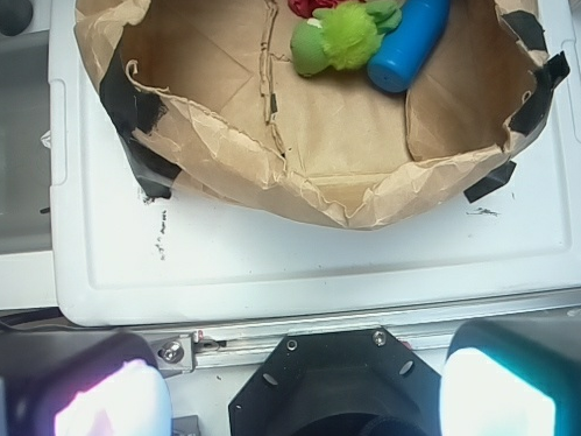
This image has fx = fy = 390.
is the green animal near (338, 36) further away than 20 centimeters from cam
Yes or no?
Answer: yes
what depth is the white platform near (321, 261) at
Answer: approximately 27.6 centimeters
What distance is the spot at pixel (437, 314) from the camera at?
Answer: approximately 27.3 centimeters
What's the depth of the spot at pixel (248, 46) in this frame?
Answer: approximately 28.9 centimeters
